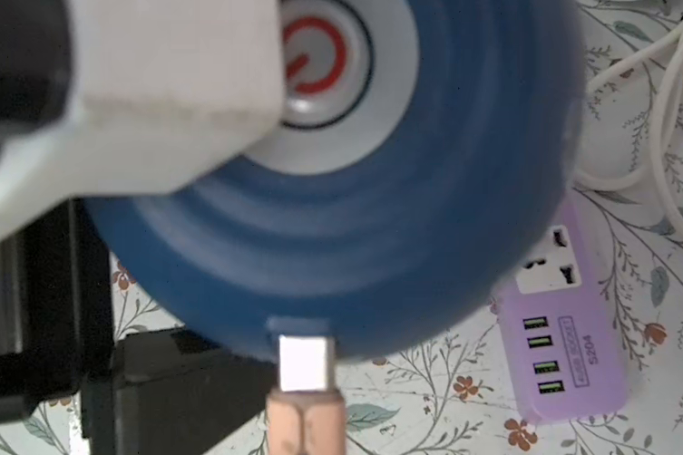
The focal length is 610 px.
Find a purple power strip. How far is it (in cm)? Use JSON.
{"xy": [554, 319], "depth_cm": 32.5}
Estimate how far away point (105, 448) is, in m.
0.119
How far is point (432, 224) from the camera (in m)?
0.076
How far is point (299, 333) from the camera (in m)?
0.080
